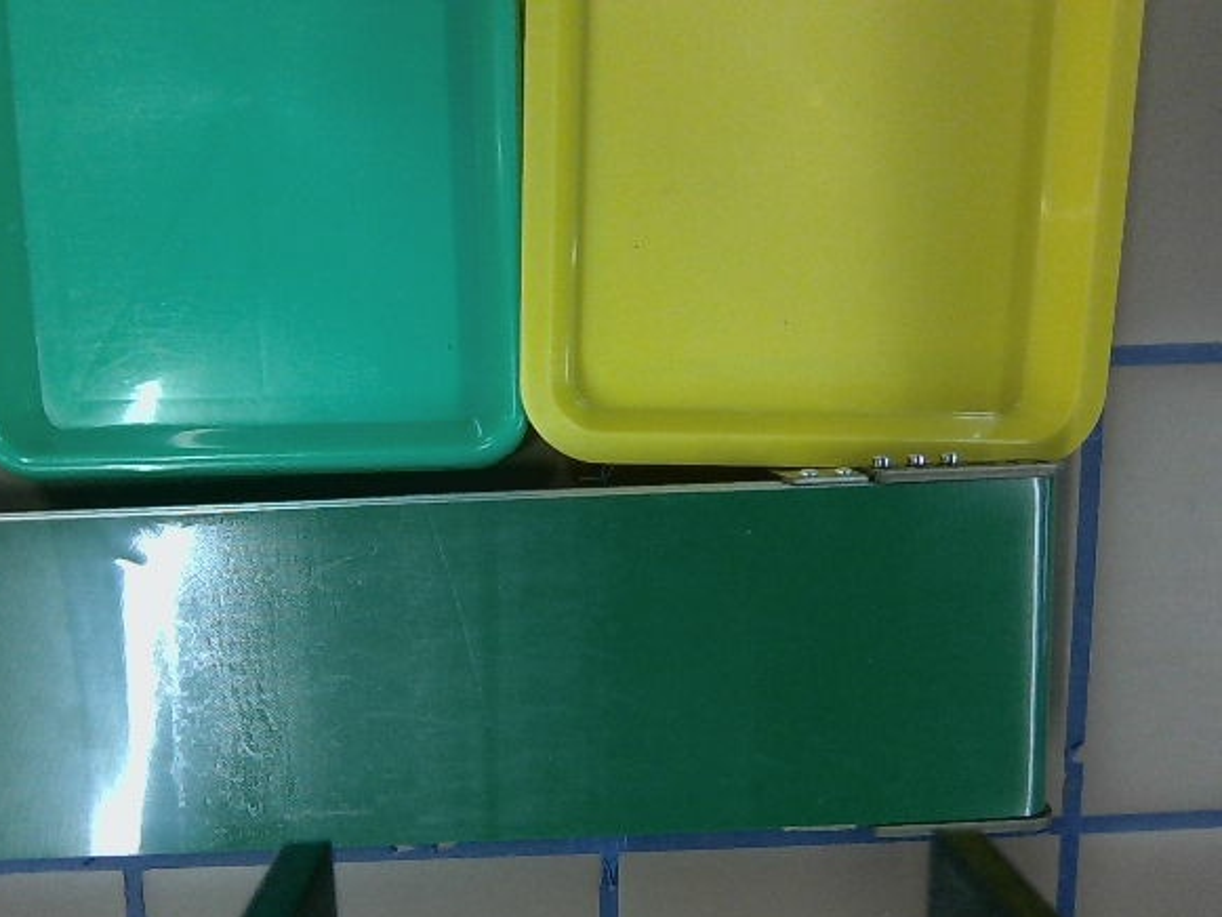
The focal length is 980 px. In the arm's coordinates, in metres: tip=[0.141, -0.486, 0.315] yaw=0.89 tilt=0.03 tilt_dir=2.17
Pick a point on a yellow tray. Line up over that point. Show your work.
Yellow tray: at (823, 221)
Where the gripper would land: (579, 592)
Gap right in the image ≈ 0.118 m
Gap up in the image ≈ 0.161 m
Image right, in the arm's axes = (cos(yaw), sin(yaw)) = (cos(0.89), sin(0.89)) = (0.629, 0.777)
Image up, in the arm's axes = (-sin(yaw), cos(yaw)) = (-0.777, 0.629)
Move = gap right × image right + gap up × image up = 0.118 × (0.629, 0.777) + 0.161 × (-0.777, 0.629) = (-0.051, 0.193) m
Target = tip + move = (0.141, -0.486) + (-0.051, 0.193) = (0.090, -0.293) m
Distance to move = √((-0.051)² + 0.193²) = 0.200 m
Lined up already (within 0.02 m)? 0.200 ≥ 0.02, so no
